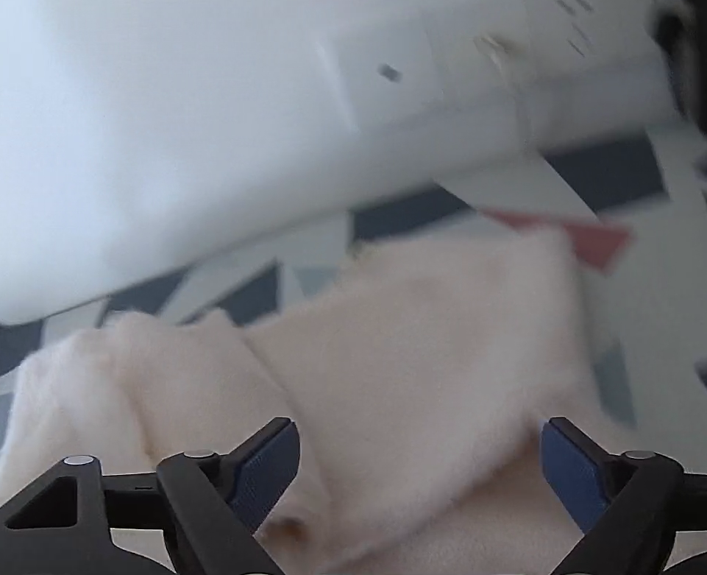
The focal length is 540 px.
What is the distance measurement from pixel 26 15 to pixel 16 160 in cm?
14.1

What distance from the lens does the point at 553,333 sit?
258mm

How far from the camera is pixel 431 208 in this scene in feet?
1.433

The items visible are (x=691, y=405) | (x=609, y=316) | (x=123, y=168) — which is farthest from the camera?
(x=123, y=168)

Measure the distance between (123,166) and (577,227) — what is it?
388 millimetres

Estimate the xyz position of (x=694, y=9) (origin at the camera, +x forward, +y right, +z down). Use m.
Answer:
(0.343, 0.273, -0.233)

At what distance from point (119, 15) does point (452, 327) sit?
0.362 m

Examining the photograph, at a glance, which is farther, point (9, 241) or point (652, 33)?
point (9, 241)

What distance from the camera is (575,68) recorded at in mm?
415

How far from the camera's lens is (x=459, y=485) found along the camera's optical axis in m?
0.219

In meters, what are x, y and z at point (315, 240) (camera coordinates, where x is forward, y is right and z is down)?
(0.455, -0.031, -0.039)

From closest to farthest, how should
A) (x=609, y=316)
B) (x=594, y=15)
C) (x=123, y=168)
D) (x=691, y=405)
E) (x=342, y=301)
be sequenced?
(x=691, y=405) → (x=609, y=316) → (x=342, y=301) → (x=594, y=15) → (x=123, y=168)

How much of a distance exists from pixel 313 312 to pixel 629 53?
0.350 m

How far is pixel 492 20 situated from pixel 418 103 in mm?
93

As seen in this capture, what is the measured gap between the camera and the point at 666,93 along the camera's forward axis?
1.382ft

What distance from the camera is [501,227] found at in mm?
386

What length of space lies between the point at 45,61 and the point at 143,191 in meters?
0.156

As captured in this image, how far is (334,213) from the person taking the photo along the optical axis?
481 mm

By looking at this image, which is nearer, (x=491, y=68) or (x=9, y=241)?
(x=491, y=68)

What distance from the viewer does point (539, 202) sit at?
1.292 feet

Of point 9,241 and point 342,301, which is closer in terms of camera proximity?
point 342,301

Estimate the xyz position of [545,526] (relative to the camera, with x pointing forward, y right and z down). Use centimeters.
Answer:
(19.6, 7.5, 9.7)

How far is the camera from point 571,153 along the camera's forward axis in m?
0.435
